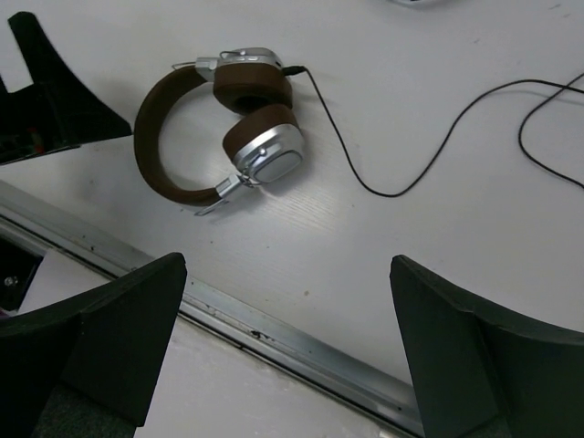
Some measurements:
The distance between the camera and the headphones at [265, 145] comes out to 0.313 m.
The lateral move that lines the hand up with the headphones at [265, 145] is 0.026 m to the left.
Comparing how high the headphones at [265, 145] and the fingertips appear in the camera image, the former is higher.
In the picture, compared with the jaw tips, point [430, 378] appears lower.
